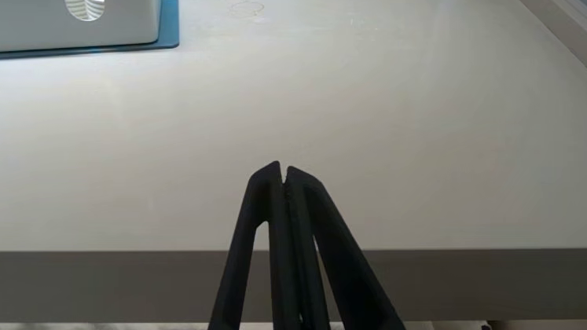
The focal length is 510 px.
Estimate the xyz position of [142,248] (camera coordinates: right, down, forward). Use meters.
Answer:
(-0.103, 0.057, 0.338)

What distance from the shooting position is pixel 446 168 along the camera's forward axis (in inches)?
16.75

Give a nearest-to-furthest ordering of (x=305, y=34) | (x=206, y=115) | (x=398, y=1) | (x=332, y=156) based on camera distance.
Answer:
(x=332, y=156) < (x=206, y=115) < (x=305, y=34) < (x=398, y=1)

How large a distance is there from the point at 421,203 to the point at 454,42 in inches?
10.91

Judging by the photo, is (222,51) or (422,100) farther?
(222,51)

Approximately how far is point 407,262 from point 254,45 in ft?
1.043

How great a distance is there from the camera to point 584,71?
562mm

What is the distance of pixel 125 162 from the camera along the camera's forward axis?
408 mm

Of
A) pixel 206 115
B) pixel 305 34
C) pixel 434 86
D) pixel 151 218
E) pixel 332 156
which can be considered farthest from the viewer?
pixel 305 34

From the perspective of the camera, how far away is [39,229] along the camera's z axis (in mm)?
346

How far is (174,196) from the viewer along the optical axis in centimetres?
38.1

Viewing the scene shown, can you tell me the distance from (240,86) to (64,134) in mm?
173

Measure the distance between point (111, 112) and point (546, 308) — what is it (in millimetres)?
400

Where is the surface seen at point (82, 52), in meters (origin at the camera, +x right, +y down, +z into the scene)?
(-0.232, -0.123, 0.550)

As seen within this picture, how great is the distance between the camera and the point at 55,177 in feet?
1.278

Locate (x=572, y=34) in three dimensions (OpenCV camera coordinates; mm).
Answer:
(297, -139, 599)

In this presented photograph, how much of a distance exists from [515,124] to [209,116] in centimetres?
27.1

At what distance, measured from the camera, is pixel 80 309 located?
37.5 centimetres

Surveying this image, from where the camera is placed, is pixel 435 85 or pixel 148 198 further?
pixel 435 85

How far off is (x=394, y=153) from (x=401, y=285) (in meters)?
0.114

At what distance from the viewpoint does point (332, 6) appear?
2.195ft

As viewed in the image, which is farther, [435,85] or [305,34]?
[305,34]

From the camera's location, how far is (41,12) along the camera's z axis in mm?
520
